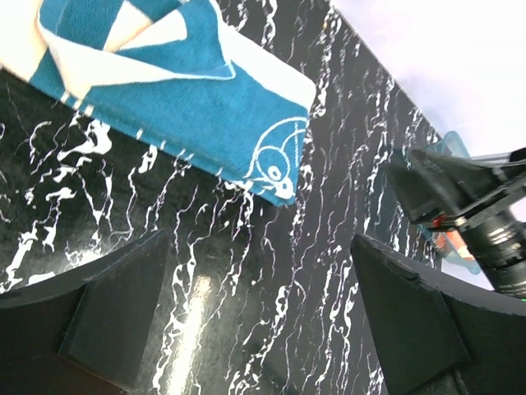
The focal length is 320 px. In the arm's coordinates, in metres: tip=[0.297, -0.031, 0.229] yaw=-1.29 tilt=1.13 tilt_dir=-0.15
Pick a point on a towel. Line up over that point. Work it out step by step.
Towel: pixel (158, 69)
Where the gripper would land: (113, 234)
Offset right in the image ~ 0.021 m
Offset up in the image ~ 0.164 m
Image right, in the arm's axes = (cos(yaw), sin(yaw)) = (cos(-1.29), sin(-1.29)) = (0.277, -0.961)
Image up, in the arm's axes = (-sin(yaw), cos(yaw)) = (0.961, 0.277)
Move = offset right * image right + offset up * image up = 0.021 * (0.277, -0.961) + 0.164 * (0.961, 0.277) = (0.163, 0.025) m
New position = tip + move = (0.297, -0.031) + (0.163, 0.025) = (0.460, -0.006) m
Length of the move = sqrt(0.163**2 + 0.025**2) = 0.165 m
Lined up already (within 0.02 m)? 0.165 >= 0.02, so no
